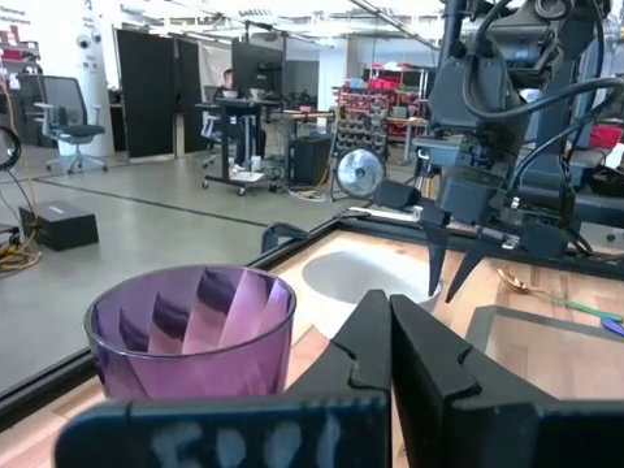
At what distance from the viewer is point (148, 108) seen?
5484 mm

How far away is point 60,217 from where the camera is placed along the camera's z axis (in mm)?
3396

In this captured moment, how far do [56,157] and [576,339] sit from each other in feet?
19.561

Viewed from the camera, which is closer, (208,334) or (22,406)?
(208,334)

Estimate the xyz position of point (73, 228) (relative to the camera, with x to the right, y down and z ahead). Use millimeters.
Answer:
(-1824, -43, 3424)

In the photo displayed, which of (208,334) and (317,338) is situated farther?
(317,338)

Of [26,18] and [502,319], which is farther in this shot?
[26,18]

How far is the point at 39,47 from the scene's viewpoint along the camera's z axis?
16.531ft

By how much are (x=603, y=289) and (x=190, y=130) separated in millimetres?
5657

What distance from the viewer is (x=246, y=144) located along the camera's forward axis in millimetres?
5104

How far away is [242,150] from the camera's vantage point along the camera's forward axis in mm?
5164

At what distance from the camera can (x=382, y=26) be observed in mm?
5326

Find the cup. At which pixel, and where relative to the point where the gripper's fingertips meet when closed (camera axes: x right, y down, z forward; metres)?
(190,323), offset (-0.095, 0.034, 0.156)

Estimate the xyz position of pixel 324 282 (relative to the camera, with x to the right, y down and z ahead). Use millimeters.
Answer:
(20, 74, 637)

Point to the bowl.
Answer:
[358, 276]

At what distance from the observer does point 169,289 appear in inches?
10.07

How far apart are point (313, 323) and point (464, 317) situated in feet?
0.723

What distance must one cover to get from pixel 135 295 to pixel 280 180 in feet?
15.620

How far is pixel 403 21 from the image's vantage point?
5.247 m
